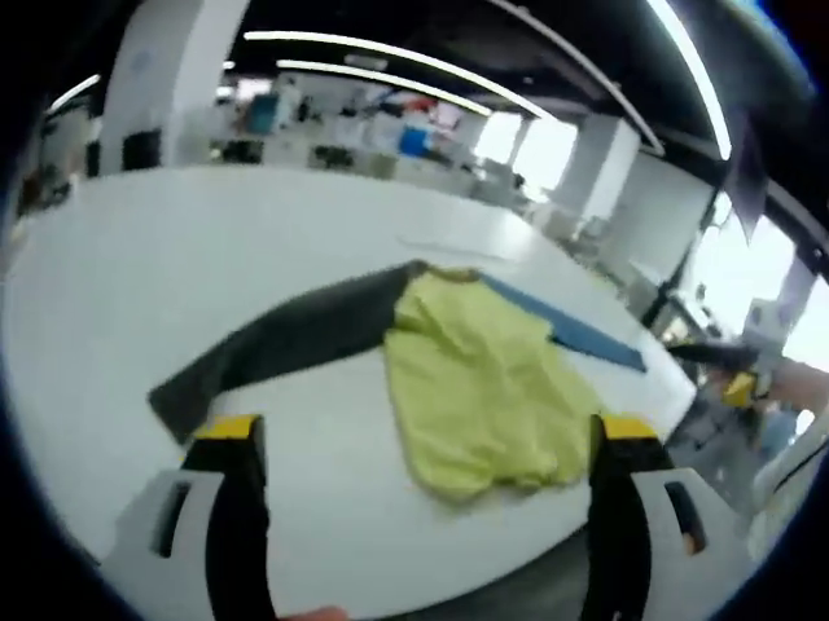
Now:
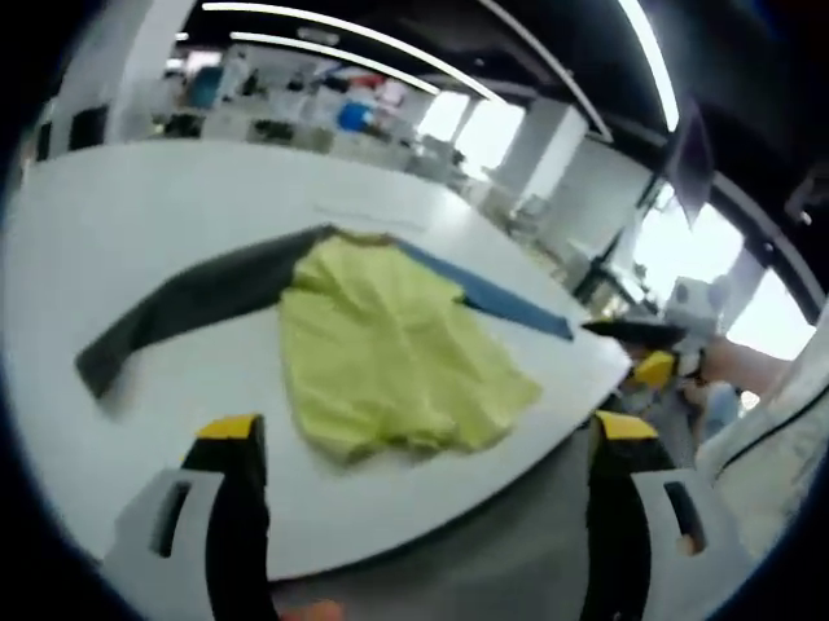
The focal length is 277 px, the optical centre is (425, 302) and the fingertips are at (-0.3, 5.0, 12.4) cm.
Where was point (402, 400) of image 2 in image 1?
[511, 443]
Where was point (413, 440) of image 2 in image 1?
[522, 481]
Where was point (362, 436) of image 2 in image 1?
[480, 482]
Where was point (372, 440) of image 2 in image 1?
[488, 484]
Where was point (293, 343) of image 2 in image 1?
[403, 388]
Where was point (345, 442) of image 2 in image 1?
[466, 489]
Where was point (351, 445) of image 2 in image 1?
[472, 492]
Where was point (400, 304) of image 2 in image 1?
[500, 345]
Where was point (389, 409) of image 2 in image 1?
[502, 453]
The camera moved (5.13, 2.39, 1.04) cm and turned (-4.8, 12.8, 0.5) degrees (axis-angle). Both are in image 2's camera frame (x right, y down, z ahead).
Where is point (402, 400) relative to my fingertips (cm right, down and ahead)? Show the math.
Same point in image 1: (511, 443)
Lens distortion: too large to triangulate
Estimated depth ≈ 24.4 cm
Right of the camera ≈ -2.2 cm
Down from the camera ≈ 9.1 cm
From the fingertips = (right, down, depth) − fingertips = (-2.2, 9.1, 24.4) − (-0.3, 5.0, 12.4) = (-1.9, 4.1, 12.0) cm
Would the fingertips close on that exact spot? no
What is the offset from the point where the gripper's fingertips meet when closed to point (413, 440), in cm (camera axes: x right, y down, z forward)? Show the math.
Same point in image 1: (522, 481)
Lens distortion: too large to triangulate
Estimated depth ≈ 21.0 cm
Right of the camera ≈ -1.0 cm
Down from the camera ≈ 11.6 cm
From the fingertips = (right, down, depth) − fingertips = (-1.0, 11.6, 21.0) − (-0.3, 5.0, 12.4) = (-0.7, 6.6, 8.6) cm
Would the fingertips close on that exact spot? no
